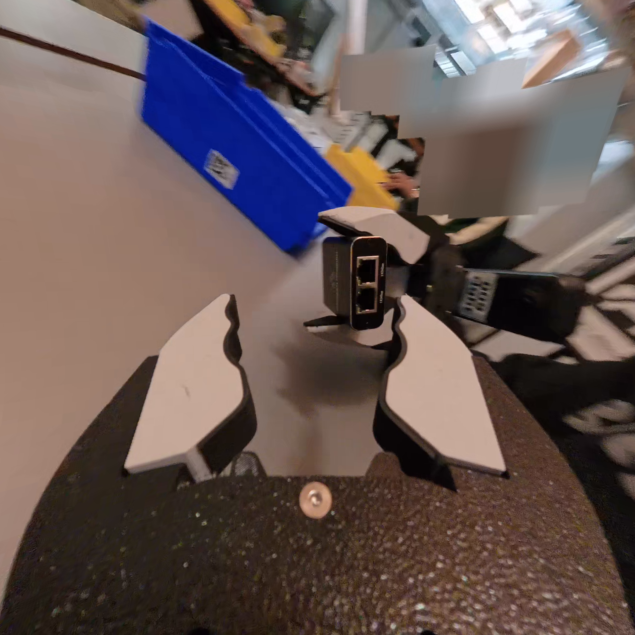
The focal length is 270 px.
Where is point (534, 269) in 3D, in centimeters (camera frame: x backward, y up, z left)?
(-320.5, 57.5, -261.6)

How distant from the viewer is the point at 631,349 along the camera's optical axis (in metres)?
0.526

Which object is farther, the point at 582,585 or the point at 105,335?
the point at 105,335

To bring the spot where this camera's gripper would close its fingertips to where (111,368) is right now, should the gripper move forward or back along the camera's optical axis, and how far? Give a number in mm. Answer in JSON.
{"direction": "forward", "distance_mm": 22}

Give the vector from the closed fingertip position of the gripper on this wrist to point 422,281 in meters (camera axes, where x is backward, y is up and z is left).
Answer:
(-0.074, 0.019, -0.086)

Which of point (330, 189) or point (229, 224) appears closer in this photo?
point (229, 224)

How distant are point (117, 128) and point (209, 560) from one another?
1.439 feet

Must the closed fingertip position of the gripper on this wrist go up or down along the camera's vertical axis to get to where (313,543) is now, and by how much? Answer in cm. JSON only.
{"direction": "down", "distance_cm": 4.8}

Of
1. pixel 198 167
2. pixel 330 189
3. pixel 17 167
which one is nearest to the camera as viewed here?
pixel 17 167

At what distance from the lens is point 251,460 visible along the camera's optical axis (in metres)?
0.186

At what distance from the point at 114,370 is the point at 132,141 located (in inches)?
12.00

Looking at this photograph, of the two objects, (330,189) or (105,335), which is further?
(330,189)

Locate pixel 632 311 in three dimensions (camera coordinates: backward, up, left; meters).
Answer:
(-0.546, 0.012, -0.646)

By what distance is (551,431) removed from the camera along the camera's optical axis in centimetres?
29.9

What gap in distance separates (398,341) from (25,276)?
8.81 inches

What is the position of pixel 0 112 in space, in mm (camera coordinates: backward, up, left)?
(-224, 172, 267)

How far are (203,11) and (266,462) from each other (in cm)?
375.3

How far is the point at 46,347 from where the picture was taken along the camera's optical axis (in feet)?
0.496

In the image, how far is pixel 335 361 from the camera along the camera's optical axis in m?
0.318

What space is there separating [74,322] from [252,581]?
19.5cm

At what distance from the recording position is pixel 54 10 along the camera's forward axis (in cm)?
38.4

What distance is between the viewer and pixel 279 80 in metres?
3.337

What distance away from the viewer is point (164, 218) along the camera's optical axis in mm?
277

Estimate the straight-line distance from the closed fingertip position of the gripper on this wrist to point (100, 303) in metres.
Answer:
0.156

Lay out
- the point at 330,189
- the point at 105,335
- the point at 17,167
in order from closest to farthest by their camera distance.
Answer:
1. the point at 105,335
2. the point at 17,167
3. the point at 330,189

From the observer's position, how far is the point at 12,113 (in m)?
0.231

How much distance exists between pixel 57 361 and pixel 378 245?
19.1cm
